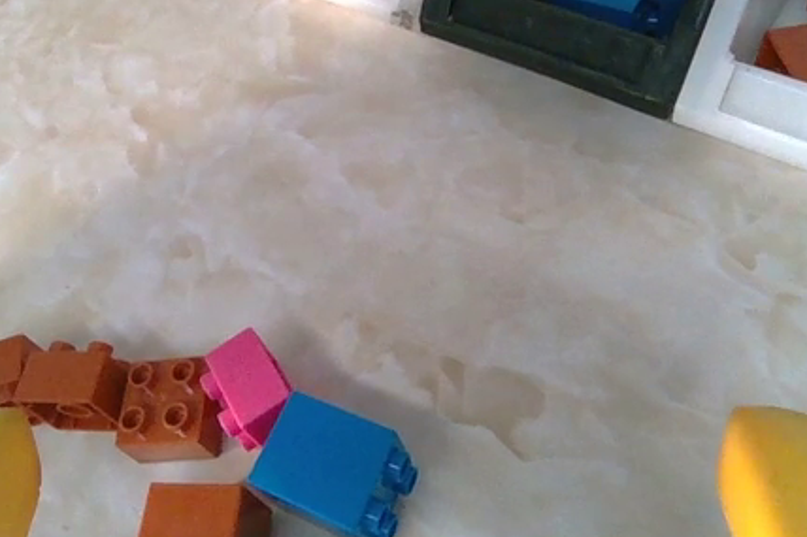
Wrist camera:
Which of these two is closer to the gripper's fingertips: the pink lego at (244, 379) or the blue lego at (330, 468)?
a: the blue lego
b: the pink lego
a: the blue lego
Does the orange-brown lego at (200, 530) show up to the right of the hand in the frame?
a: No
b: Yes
a: No
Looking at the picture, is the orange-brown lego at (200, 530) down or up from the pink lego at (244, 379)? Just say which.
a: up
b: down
b: down
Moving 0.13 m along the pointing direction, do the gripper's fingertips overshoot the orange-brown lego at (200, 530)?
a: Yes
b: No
a: Yes
